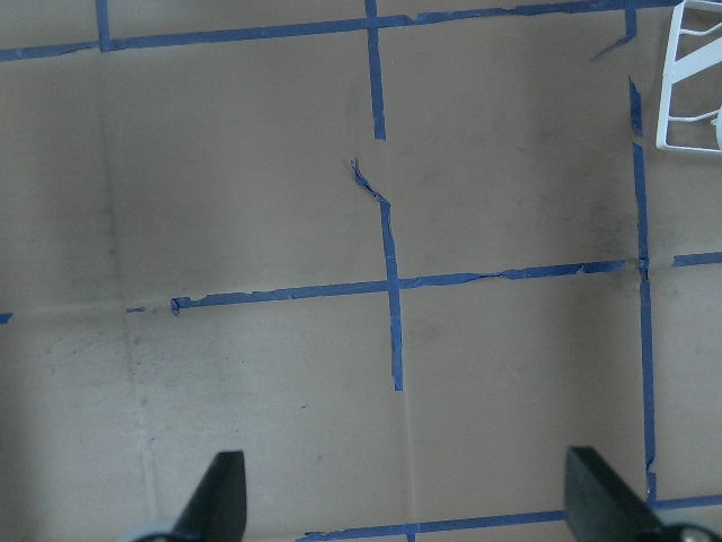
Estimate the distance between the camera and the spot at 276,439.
That's 498 mm.

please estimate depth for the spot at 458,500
I'd estimate 506 mm.

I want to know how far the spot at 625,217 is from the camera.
It's 488 mm away.

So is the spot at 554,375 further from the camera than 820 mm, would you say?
Nope.

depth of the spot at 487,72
Estimated at 476 mm.

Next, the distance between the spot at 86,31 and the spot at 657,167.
I get 537 mm.

